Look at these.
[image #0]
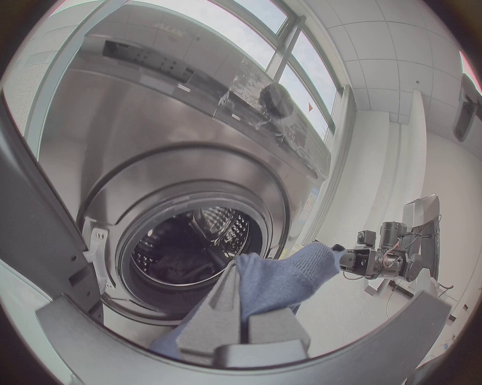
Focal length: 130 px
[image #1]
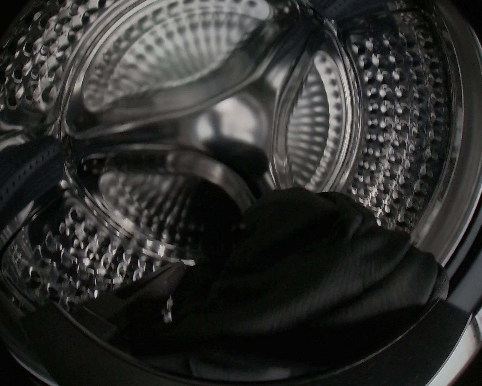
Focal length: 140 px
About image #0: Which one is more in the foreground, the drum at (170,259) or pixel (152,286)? pixel (152,286)
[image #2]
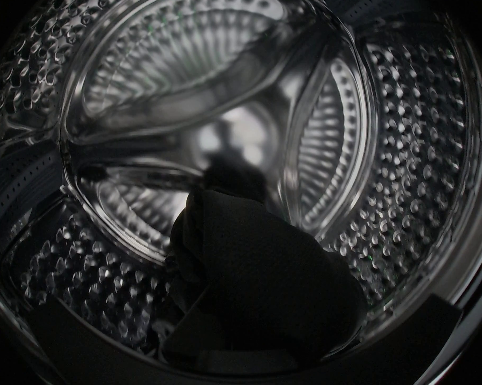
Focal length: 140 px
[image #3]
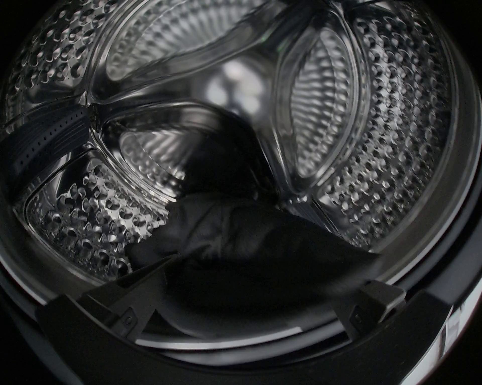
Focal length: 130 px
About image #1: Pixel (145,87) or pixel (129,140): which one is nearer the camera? pixel (145,87)
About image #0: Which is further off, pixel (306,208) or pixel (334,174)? pixel (334,174)
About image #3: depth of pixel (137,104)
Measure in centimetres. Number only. 12.7
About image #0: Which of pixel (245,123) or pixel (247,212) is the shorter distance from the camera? pixel (245,123)
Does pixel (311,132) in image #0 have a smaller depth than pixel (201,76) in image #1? No.
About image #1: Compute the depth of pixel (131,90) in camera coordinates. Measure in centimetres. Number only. 11.1
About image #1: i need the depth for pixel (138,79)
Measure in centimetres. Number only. 10.7
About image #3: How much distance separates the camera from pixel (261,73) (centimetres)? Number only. 11.5
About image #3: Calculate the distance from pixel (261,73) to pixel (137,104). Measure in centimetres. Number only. 16.6
